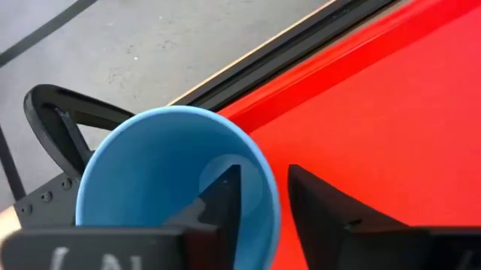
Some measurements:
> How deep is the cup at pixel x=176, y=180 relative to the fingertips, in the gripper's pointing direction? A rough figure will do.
0.03 m along the approach axis.
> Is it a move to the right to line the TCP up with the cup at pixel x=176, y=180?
no
